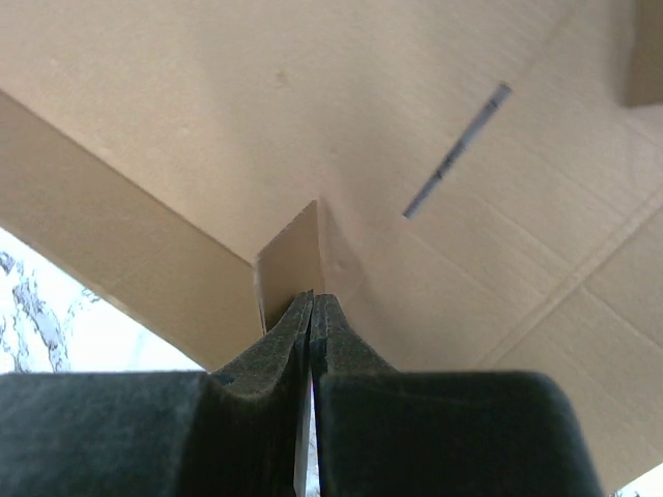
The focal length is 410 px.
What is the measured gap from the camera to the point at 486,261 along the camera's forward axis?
17.6 centimetres

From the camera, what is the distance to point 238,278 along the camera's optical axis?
0.595 feet

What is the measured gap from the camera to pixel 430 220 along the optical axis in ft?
0.583

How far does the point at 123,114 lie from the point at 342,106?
105mm

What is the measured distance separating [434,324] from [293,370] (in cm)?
11.4

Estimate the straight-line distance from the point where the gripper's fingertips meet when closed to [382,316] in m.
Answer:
0.049

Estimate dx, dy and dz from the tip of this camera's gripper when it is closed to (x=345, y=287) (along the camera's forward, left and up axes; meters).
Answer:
(0.039, -0.012, 0.001)

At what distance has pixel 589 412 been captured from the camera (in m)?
0.168

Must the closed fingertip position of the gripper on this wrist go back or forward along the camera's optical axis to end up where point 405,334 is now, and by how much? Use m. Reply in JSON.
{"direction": "forward", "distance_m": 0.036}

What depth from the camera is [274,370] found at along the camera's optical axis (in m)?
0.080

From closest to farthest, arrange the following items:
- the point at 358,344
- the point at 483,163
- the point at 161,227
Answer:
the point at 358,344
the point at 483,163
the point at 161,227

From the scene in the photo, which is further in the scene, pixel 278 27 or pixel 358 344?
pixel 278 27

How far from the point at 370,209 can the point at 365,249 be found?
0.018 m

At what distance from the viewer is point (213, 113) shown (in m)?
0.181

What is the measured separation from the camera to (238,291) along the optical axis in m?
0.175

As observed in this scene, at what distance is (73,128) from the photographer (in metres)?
0.199

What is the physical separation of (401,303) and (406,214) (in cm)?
4.0

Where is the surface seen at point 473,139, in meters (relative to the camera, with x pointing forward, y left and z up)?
(0.161, -0.055, 0.044)

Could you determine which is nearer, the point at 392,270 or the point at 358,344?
the point at 358,344

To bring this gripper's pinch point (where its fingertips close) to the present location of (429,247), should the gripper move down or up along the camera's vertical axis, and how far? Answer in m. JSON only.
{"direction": "up", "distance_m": 0.019}

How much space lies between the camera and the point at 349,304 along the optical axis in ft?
0.617

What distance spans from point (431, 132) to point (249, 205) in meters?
0.086

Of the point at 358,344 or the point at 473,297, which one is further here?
the point at 473,297

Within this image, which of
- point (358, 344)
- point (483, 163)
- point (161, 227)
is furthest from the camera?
point (161, 227)

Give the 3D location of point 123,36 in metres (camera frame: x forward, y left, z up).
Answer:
(0.182, 0.095, 0.097)

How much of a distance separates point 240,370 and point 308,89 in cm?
12.7

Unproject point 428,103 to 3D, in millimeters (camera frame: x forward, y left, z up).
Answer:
(160, -37, 58)
